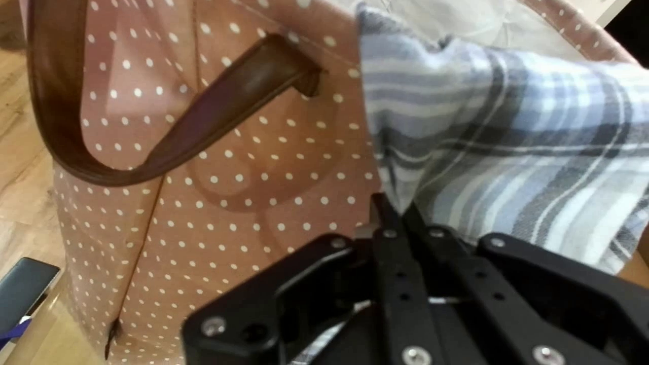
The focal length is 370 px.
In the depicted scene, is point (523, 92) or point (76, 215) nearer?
point (523, 92)

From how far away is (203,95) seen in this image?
140mm

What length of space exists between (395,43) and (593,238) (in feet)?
0.324

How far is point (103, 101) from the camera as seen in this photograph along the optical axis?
0.222 m

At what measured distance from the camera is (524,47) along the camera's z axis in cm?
32.7

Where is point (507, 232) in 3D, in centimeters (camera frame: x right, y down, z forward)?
(6.4, 1.8, 13.2)

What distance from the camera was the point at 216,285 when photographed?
27.3 cm

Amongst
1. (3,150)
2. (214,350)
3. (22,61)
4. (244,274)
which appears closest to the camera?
(214,350)

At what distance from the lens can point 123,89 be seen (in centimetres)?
21.3

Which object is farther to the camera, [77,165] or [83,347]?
[83,347]

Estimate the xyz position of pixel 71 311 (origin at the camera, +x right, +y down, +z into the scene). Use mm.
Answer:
(-271, 136, 396)

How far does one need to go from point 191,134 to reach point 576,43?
29.6 centimetres

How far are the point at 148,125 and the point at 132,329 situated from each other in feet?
0.715

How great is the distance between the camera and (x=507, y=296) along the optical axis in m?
0.090

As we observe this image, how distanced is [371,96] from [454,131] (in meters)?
0.031

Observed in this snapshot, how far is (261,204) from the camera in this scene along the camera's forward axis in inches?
8.99

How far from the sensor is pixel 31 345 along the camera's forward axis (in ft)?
1.327

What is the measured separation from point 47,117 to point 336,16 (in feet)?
0.422

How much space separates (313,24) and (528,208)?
0.098 metres

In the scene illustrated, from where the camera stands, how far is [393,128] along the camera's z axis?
4.95 inches

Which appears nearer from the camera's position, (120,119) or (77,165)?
(77,165)

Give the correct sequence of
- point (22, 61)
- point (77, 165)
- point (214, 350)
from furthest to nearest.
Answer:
point (22, 61) → point (77, 165) → point (214, 350)

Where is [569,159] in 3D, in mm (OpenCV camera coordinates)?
(86, -8, 132)
